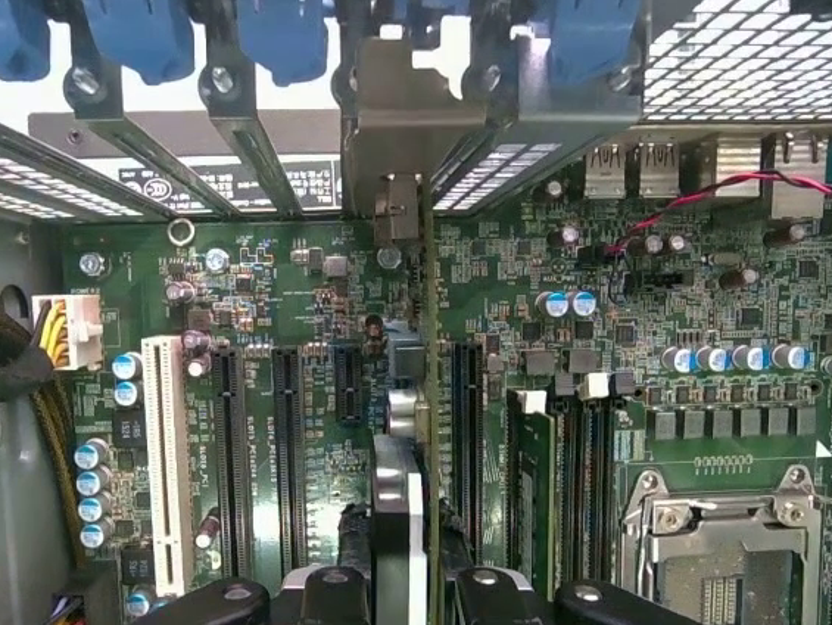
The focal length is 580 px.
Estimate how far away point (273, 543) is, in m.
0.20
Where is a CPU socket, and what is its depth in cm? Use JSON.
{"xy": [725, 552], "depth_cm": 21.0}
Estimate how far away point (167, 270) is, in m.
0.20
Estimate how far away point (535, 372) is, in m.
0.20
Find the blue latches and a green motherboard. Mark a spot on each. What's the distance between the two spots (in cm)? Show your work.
Blue latches: pixel (276, 28), depth ≈ 7.6 cm
Green motherboard: pixel (267, 285), depth ≈ 19.8 cm
Difference across the image ≈ 3.0 cm
Depth difference = 19.8 − 7.6 = 12.2 cm
Distance = √(difference across the image² + depth difference²) = √(3.0² + 12.2²) = 12.6 cm
